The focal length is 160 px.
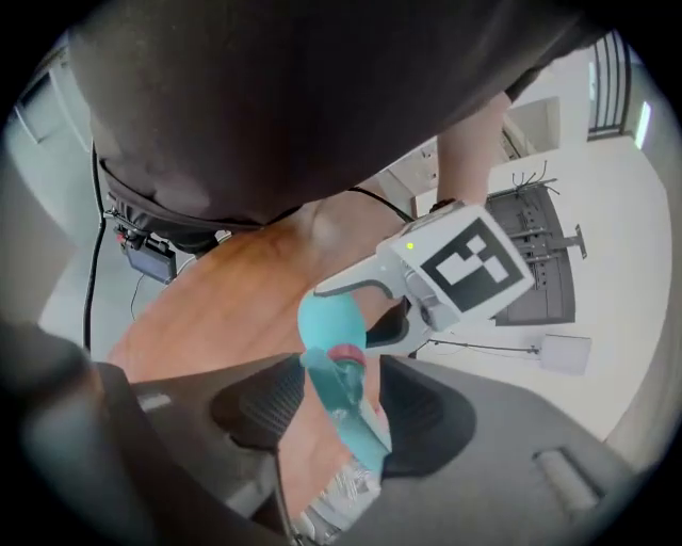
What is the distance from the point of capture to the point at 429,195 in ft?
6.293

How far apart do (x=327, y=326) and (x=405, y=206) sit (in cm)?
232.0

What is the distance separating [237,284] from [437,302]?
10.41 inches

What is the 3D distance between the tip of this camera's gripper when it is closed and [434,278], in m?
0.085

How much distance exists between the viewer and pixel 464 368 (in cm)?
114.9

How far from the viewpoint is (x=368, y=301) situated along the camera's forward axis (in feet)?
1.358

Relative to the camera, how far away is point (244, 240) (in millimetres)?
240

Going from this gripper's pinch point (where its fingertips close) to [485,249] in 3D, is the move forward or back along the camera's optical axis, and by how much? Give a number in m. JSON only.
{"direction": "back", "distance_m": 0.031}

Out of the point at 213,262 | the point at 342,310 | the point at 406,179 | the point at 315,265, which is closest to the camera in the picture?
the point at 342,310

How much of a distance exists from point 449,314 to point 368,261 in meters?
0.083

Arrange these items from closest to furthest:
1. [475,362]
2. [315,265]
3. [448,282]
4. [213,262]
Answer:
1. [448,282]
2. [213,262]
3. [315,265]
4. [475,362]

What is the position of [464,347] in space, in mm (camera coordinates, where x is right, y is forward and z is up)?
(1101, 1189, -664)

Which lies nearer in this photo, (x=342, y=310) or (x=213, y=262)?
(x=342, y=310)

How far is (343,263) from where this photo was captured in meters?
0.373

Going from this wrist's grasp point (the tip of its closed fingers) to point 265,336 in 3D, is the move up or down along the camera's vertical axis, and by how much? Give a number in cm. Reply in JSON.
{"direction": "down", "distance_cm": 5.1}

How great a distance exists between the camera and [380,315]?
1.428 feet

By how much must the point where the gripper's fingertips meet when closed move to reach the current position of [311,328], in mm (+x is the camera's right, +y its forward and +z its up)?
(-25, 52, -3)

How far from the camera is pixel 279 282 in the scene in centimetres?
27.2

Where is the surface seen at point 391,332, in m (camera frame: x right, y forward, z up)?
(0.057, 0.178, -0.068)

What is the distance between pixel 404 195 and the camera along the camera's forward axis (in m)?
2.088

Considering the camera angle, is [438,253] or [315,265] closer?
[438,253]

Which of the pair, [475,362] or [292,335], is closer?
[292,335]

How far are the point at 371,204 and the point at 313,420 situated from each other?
590mm

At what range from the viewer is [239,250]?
23.3cm

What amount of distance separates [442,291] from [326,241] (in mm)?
282

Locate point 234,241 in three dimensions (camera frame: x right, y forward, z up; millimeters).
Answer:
(-175, 229, 53)

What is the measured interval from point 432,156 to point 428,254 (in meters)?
4.509
